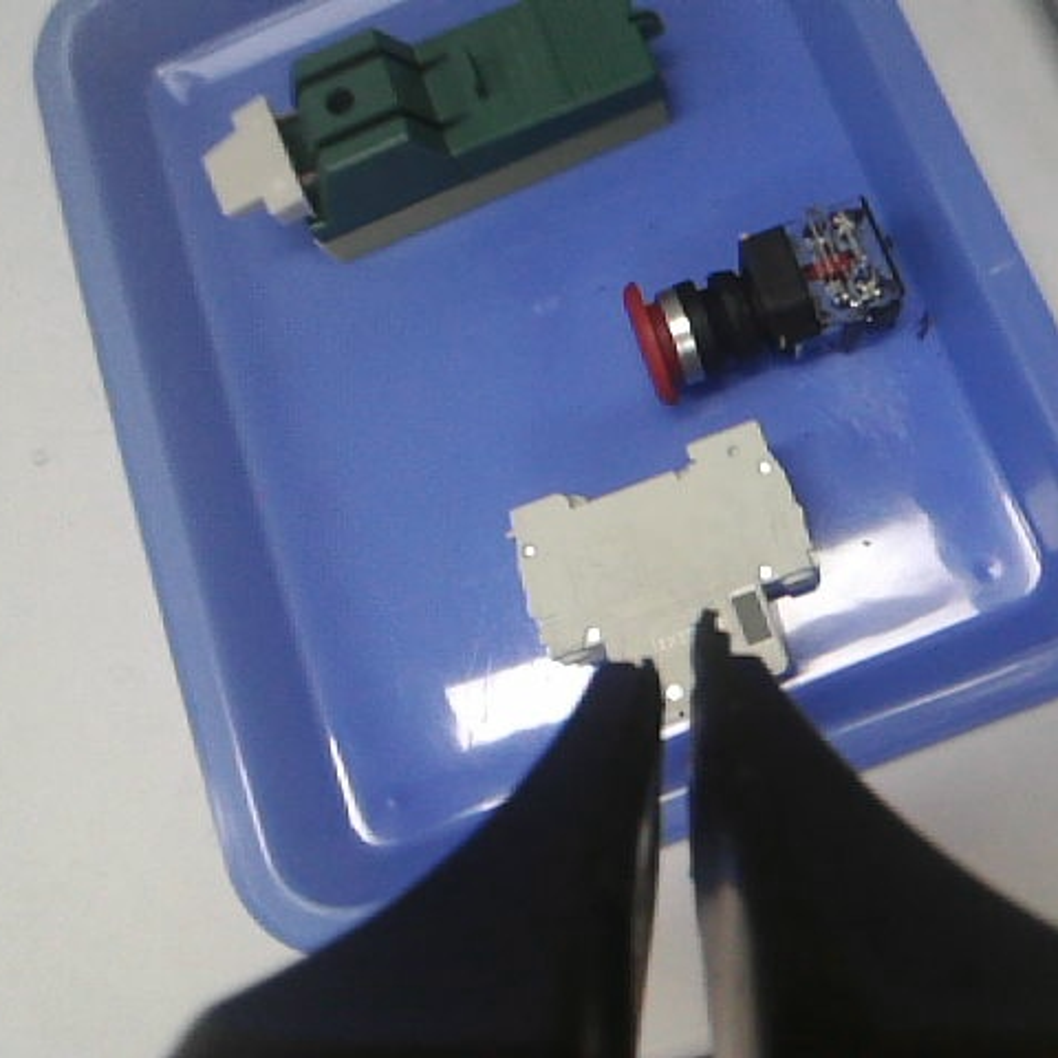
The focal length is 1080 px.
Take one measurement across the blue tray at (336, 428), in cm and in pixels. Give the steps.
True size: about 26.4 cm
Edge pixels: (133, 487), (1021, 259)
Size in the image = sqrt((1021 - 133)^2 + (487 - 259)^2) = 917 px
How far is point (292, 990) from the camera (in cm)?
6.0
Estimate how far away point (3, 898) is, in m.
0.335
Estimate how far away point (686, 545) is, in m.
0.284
